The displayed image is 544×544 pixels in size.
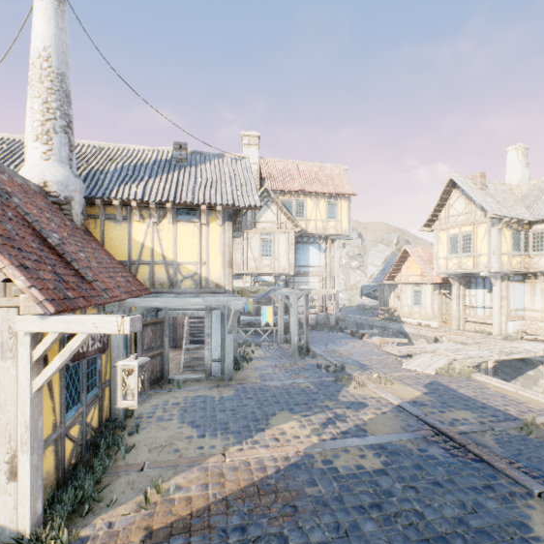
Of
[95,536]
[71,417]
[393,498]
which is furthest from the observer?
[71,417]

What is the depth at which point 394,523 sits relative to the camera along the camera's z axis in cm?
410

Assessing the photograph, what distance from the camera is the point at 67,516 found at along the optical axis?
410 cm

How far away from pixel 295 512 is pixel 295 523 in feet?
0.65

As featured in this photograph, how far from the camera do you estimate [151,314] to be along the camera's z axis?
10.2 m

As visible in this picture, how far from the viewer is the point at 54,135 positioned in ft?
29.1

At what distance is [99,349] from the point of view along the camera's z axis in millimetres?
4897

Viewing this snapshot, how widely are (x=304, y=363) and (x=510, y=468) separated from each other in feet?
26.0

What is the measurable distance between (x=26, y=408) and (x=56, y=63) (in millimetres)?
9724

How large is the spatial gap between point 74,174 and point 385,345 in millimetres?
14730

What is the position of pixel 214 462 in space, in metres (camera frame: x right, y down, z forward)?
(-1.06, 3.51, 5.58)

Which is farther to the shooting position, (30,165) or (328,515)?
(30,165)

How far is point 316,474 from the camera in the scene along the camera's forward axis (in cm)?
519

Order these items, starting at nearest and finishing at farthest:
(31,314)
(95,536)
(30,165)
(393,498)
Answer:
(31,314), (95,536), (393,498), (30,165)

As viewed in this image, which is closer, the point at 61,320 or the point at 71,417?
the point at 61,320

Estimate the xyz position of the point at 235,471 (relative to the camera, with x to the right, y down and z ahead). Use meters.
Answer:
(-0.63, 3.51, 5.29)

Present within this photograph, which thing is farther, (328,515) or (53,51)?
(53,51)

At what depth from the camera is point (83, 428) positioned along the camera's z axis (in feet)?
18.4

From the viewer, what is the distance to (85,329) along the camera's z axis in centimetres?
367

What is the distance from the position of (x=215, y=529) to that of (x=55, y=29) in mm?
12677

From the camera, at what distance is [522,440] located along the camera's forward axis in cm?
634

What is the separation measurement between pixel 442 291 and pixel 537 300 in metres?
5.44

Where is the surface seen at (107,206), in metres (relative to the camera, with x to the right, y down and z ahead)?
(-5.22, -2.06, 10.03)
